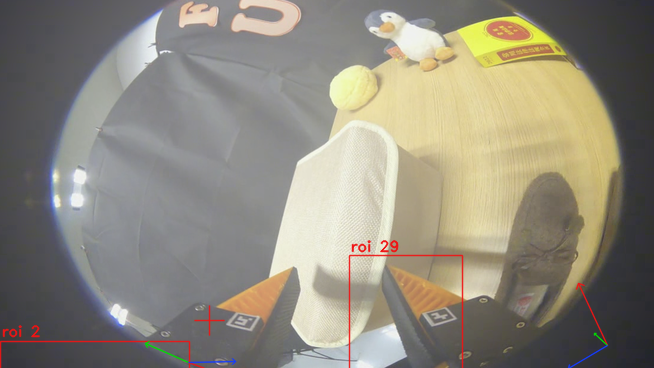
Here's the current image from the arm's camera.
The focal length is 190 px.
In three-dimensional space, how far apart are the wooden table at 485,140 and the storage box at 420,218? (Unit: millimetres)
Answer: 182 mm
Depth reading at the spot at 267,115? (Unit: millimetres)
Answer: 959 mm
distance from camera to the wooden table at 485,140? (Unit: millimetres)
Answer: 220 mm
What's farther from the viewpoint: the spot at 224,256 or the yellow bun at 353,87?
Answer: the spot at 224,256
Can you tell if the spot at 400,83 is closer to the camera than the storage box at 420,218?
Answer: no
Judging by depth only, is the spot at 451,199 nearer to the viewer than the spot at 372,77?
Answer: yes
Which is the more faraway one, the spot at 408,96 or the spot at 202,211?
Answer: the spot at 202,211
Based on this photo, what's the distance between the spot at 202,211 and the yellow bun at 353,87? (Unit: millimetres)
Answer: 852 mm
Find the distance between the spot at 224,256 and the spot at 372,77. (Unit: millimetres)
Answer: 1032 mm
